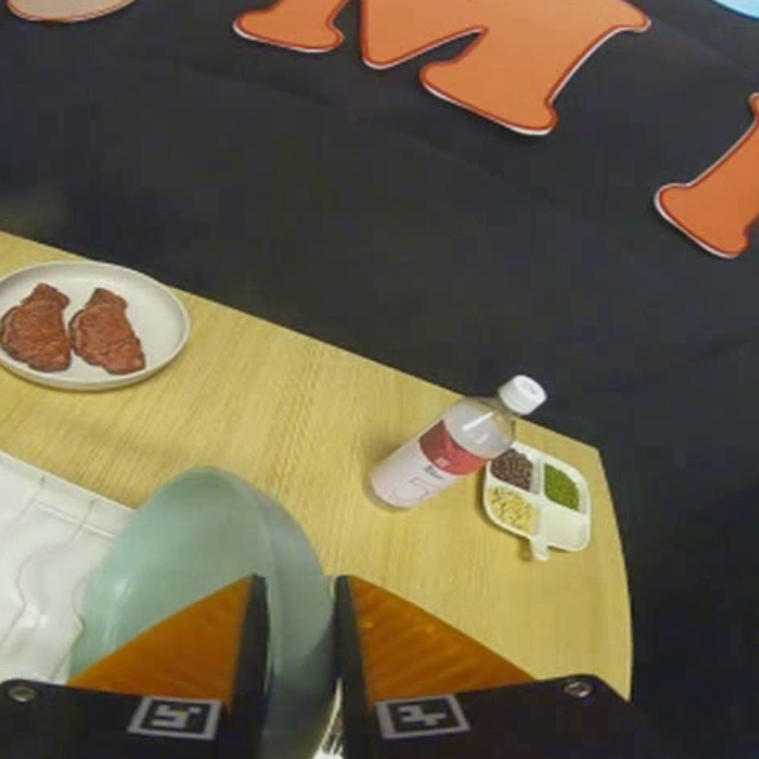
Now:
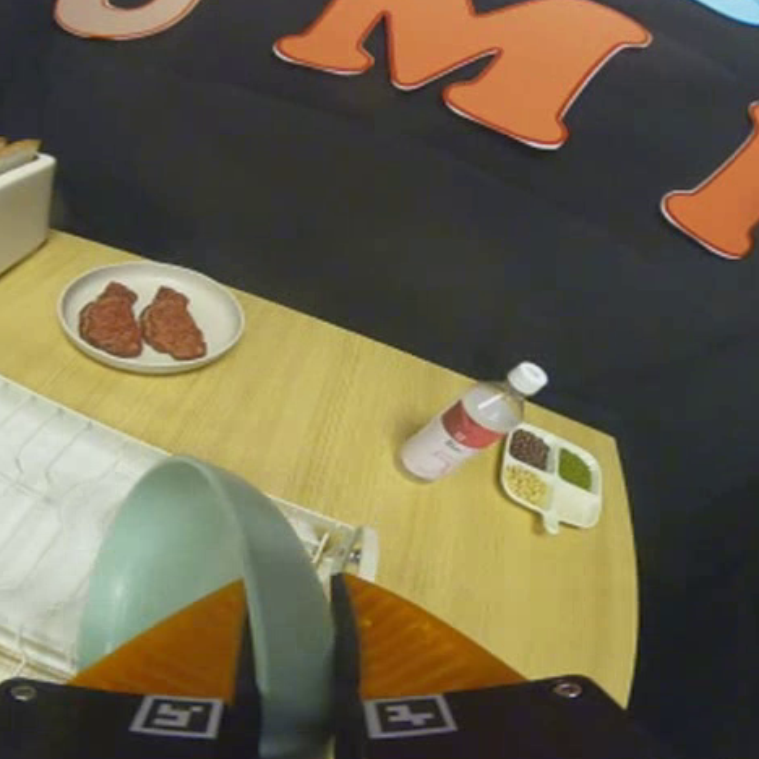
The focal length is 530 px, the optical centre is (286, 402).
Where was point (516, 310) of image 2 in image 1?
[496, 312]
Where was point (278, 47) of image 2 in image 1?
[239, 24]
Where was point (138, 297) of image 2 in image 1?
[70, 301]
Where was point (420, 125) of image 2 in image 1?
[395, 108]
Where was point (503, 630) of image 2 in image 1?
hidden
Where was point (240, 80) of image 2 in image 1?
[198, 61]
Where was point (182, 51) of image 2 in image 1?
[136, 31]
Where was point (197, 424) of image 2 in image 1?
[132, 448]
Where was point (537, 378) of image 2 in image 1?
[535, 395]
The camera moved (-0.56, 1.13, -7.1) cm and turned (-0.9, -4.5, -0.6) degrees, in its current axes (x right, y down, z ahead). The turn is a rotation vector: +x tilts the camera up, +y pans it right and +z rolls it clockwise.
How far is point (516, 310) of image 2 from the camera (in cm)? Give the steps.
In image 1: (496, 312)
Lens distortion: too large to triangulate
Estimated depth ≈ 60.0 cm
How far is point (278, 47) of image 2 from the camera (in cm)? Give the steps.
In image 1: (239, 24)
Lens distortion: too large to triangulate
Estimated depth ≈ 41.9 cm
